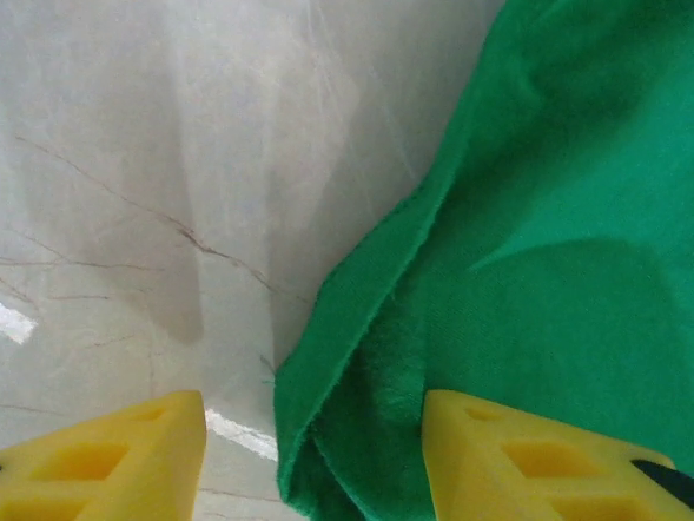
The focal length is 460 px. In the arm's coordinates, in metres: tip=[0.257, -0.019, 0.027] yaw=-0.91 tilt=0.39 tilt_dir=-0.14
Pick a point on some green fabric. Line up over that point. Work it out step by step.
Green fabric: pixel (524, 284)
Where the gripper would land: (314, 414)
Offset right in the image ≈ 0.050 m
Offset up in the image ≈ 0.022 m
Image right, in the arm's axes = (cos(yaw), sin(yaw)) = (cos(-0.91), sin(-0.91)) = (0.614, -0.790)
Image up, in the arm's axes = (-sin(yaw), cos(yaw)) = (0.790, 0.614)
Move = offset right × image right + offset up × image up = 0.050 × (0.614, -0.790) + 0.022 × (0.790, 0.614) = (0.048, -0.026) m
Target = tip + move = (0.257, -0.019) + (0.048, -0.026) = (0.305, -0.045) m
Length of the move = √(0.048² + (-0.026)²) = 0.055 m
Lined up already (within 0.02 m)? 0.055 ≥ 0.02, so no
